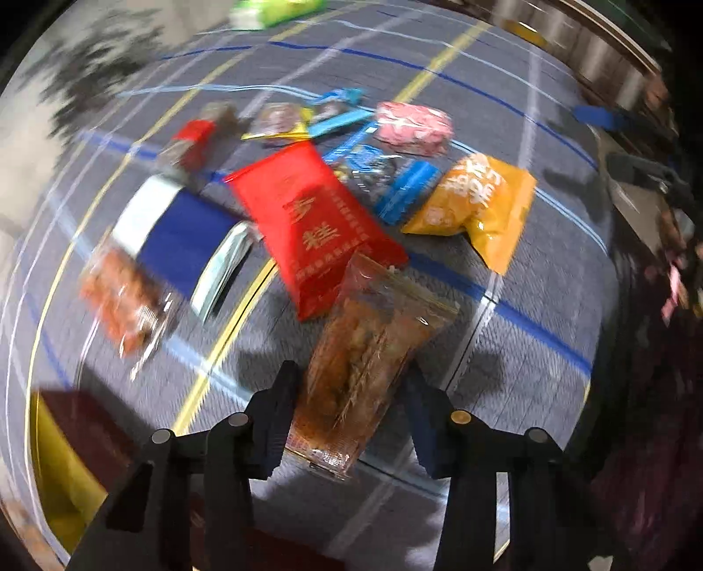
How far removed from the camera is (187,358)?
0.126 metres

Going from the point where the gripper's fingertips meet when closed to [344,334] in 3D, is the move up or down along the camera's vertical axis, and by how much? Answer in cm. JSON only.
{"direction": "up", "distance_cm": 2.0}

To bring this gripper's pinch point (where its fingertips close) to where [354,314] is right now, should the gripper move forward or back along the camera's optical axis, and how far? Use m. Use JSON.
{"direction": "back", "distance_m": 0.019}

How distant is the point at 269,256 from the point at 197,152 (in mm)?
82

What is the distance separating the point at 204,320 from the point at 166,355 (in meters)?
0.037

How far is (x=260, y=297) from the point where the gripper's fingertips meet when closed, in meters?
0.058

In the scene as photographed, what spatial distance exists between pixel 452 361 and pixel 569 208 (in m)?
0.153

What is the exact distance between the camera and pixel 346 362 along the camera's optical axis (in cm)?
10.5

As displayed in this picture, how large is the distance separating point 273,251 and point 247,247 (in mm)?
17

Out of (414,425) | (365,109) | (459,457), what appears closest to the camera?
(459,457)

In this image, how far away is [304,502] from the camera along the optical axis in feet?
0.350

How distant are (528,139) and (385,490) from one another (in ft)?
0.889

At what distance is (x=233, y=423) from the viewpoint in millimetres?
72

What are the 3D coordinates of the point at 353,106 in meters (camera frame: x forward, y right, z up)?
(0.145, 0.003, 0.126)

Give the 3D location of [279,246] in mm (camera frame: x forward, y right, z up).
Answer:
(126, -34, 25)

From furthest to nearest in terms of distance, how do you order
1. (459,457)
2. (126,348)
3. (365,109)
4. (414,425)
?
(365,109) > (126,348) > (414,425) > (459,457)

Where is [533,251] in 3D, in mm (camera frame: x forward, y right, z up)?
(137, 113, 29)

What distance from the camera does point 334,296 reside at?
12.3 centimetres

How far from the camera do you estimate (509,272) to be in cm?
13.3

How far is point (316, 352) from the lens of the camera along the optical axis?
112mm

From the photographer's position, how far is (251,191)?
135mm

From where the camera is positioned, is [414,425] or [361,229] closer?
[414,425]

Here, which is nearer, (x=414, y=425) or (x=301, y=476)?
(x=414, y=425)

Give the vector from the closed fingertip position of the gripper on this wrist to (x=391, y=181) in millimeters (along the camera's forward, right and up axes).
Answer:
(14, 24, 102)

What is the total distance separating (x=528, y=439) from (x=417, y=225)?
11.0cm

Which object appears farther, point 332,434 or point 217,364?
point 217,364

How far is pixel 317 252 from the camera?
124 mm
